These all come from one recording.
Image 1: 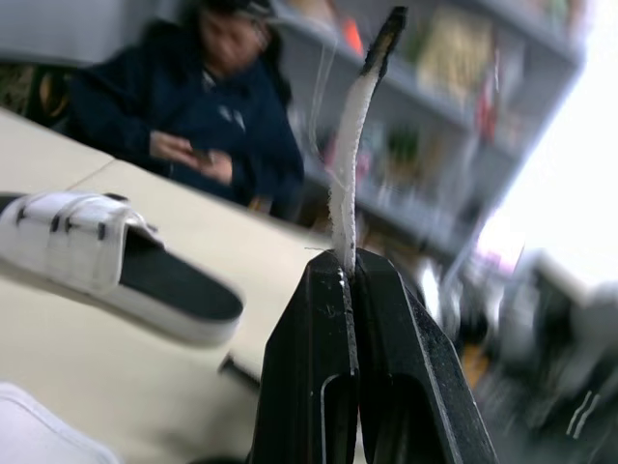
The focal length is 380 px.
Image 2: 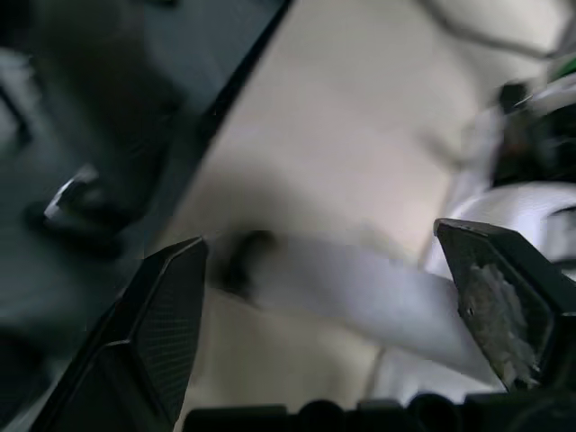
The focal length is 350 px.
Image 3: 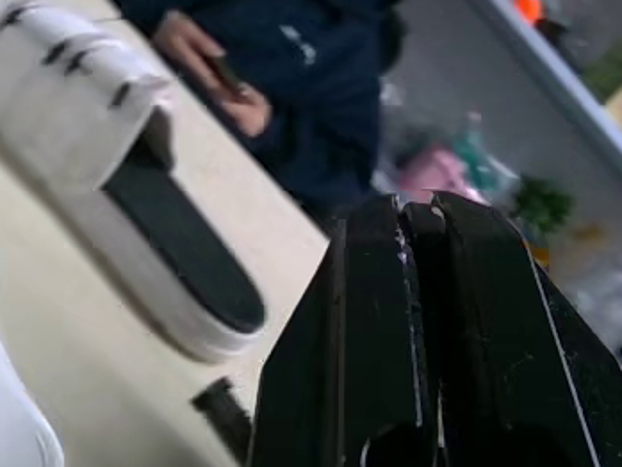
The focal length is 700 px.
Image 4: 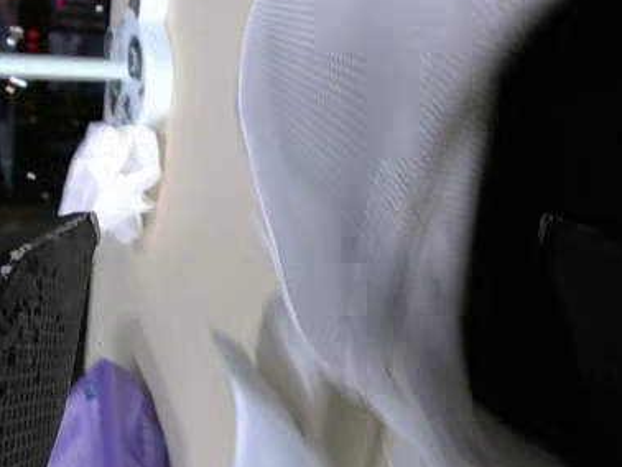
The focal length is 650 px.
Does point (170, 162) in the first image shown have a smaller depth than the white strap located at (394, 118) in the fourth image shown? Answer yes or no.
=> no
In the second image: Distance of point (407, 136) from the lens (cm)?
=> 19.3 centimetres
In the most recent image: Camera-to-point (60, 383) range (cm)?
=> 8.3 centimetres
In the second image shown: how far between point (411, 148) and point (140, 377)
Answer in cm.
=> 17.5 centimetres
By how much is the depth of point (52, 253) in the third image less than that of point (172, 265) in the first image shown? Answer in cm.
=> 5.8 centimetres
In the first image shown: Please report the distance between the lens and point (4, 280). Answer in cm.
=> 28.8 centimetres
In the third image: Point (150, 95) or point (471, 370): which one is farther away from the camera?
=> point (150, 95)
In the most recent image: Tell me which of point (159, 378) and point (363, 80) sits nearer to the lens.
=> point (363, 80)
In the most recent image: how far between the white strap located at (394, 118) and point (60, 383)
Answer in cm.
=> 5.5 centimetres
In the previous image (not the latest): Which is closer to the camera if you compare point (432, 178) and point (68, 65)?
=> point (68, 65)
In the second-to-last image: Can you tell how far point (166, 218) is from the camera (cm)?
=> 38.6 centimetres
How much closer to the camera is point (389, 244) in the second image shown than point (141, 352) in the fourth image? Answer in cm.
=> 16.9 centimetres
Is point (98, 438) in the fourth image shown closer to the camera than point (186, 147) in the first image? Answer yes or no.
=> yes
